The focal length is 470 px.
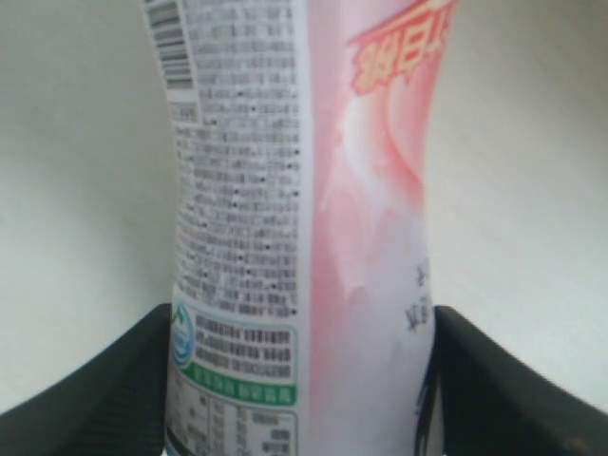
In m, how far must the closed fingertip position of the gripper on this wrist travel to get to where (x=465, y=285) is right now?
0.066

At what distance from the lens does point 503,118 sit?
0.142m

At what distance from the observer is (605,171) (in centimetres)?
14.6

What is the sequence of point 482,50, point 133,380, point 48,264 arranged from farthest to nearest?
point 48,264
point 482,50
point 133,380

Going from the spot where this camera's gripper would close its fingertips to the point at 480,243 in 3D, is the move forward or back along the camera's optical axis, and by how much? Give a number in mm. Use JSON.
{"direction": "forward", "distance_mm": 33}

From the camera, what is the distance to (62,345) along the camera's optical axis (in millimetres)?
168

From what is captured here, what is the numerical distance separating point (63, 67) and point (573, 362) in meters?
0.193

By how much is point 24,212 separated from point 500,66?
0.156 metres

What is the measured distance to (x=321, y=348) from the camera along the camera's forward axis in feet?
0.260

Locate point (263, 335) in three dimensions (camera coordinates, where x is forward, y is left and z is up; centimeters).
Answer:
(7.9, 0.6, -2.1)

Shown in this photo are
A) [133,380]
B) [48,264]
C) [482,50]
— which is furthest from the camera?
[48,264]

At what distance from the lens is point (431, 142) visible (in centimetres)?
14.5

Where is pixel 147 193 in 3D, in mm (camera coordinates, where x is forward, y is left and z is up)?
(153, 50, 5)

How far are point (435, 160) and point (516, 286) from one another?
0.052 meters

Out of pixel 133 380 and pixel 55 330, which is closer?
pixel 133 380

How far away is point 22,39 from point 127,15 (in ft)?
0.108

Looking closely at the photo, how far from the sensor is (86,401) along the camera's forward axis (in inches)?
2.87

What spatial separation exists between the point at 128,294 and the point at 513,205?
131 millimetres

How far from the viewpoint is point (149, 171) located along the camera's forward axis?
15.0 centimetres

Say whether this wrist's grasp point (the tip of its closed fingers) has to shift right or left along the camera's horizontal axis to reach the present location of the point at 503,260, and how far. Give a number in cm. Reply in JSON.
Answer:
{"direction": "right", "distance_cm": 6.5}

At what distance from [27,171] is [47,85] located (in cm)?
2.9

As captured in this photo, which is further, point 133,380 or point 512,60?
point 512,60

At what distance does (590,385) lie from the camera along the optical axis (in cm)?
16.6

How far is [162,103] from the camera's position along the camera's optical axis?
0.145 m

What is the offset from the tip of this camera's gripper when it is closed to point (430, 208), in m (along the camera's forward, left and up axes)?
(0.031, -0.040, 0.034)

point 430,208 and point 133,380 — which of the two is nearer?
point 133,380

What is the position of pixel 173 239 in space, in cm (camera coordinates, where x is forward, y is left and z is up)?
(15.7, 4.3, -1.0)
